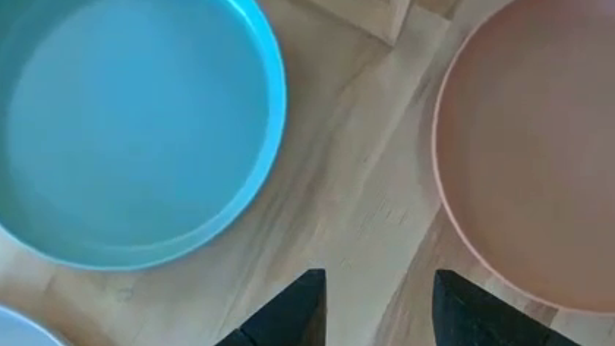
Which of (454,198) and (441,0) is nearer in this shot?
(454,198)

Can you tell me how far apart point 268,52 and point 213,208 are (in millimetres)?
94

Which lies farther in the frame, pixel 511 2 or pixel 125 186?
pixel 125 186

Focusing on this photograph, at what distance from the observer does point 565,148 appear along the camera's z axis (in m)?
0.27

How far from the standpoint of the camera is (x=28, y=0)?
289 millimetres

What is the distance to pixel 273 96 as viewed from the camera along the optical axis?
0.909ft

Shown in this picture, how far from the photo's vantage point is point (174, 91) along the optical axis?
287 millimetres

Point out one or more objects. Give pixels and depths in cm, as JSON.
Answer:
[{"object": "blue plate", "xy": [113, 100], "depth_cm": 28.9}]

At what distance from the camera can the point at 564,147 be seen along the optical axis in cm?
26.6

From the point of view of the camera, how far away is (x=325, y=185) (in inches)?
10.84

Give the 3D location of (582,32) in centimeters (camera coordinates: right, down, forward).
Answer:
(16.2, -8.2, 27.3)

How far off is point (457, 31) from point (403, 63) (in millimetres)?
38

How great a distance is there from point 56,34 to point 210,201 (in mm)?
135

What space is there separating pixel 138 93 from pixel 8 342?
0.16m

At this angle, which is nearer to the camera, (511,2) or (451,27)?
(511,2)

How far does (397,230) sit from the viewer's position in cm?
26.9

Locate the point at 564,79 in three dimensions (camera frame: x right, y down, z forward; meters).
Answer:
(0.151, -0.054, 0.271)

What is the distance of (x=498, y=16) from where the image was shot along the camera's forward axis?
26.1 centimetres
